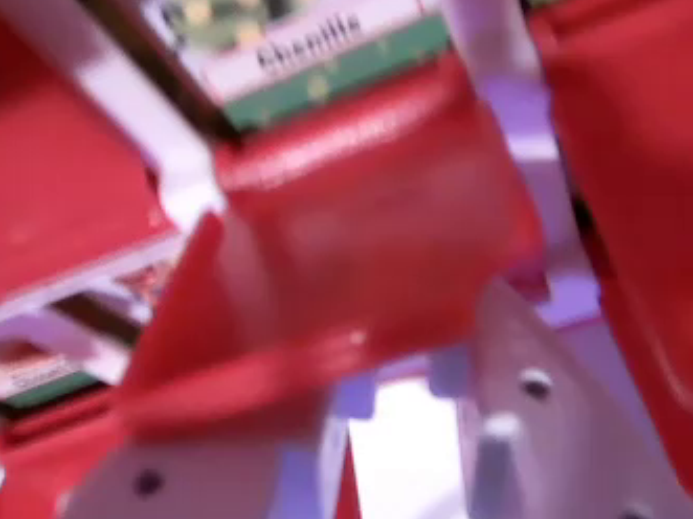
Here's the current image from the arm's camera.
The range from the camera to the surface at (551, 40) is 62mm.
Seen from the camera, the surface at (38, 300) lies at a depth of 78mm.
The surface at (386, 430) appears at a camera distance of 124mm.
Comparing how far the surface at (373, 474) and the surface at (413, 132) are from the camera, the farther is the surface at (373, 474).
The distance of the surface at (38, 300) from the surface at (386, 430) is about 65mm.
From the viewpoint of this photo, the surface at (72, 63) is 57mm away.
